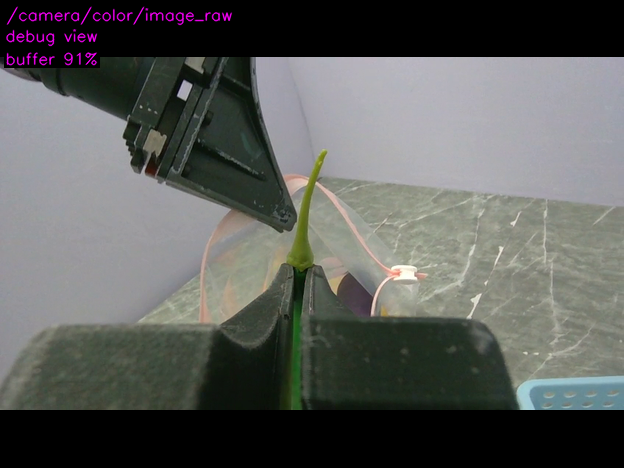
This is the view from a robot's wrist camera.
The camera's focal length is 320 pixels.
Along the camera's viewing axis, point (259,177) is 19 cm out.
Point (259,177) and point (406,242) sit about 44 cm from each other.
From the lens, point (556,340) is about 37 cm away.
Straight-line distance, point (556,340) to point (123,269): 67 cm.
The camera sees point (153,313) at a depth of 60 cm.
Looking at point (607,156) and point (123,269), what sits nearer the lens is point (607,156).
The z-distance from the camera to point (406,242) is 58 cm.
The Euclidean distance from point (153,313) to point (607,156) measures 82 cm.
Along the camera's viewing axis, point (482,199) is 63 cm out.
